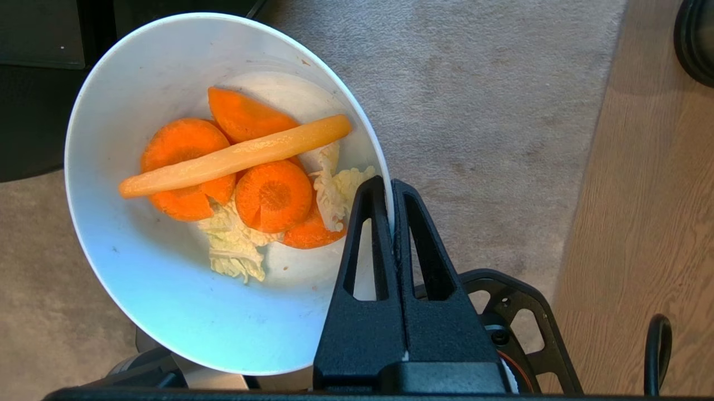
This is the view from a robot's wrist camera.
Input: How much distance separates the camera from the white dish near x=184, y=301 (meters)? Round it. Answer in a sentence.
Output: In camera coordinates, the white dish near x=184, y=301 has a depth of 0.15 m.
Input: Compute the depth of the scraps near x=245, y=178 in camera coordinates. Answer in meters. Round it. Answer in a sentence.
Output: The camera depth at the scraps near x=245, y=178 is 0.14 m.
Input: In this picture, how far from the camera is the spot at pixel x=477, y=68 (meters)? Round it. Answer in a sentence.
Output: The spot at pixel x=477, y=68 sits 0.68 m from the camera.
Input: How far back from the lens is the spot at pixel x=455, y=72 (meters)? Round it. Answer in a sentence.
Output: Along the camera's viewing axis, the spot at pixel x=455, y=72 is 0.68 m out.
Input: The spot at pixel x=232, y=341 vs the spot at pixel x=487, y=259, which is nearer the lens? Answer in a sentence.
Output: Of the spot at pixel x=487, y=259 and the spot at pixel x=232, y=341, the one nearer the lens is the spot at pixel x=232, y=341.
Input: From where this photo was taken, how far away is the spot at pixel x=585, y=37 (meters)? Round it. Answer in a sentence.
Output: The spot at pixel x=585, y=37 has a depth from the camera of 0.65 m.
